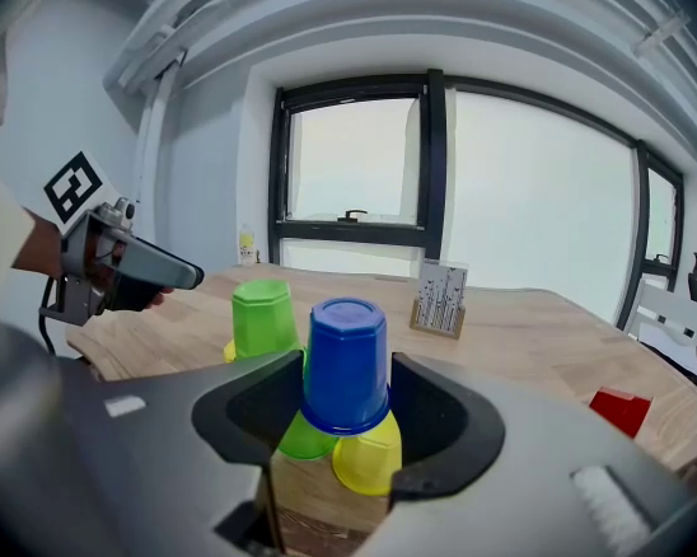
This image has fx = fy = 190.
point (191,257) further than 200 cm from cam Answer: No
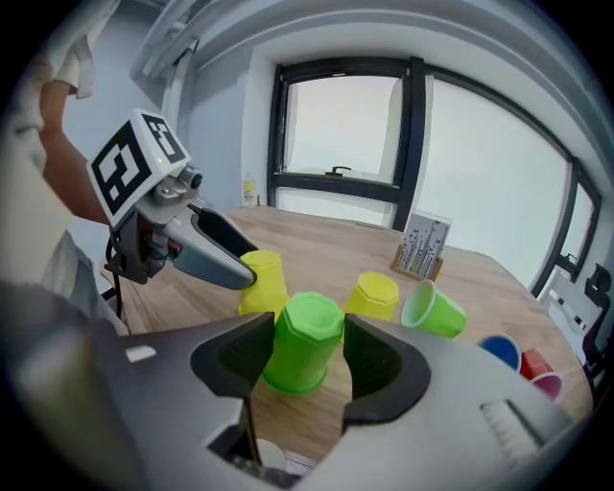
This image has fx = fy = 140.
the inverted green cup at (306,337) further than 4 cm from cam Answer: Yes
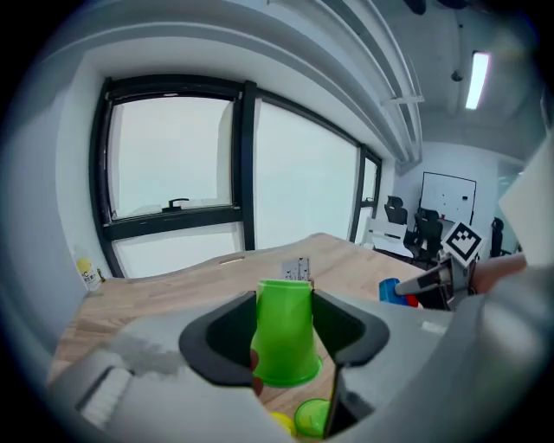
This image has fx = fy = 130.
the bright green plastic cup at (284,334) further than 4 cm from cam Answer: Yes
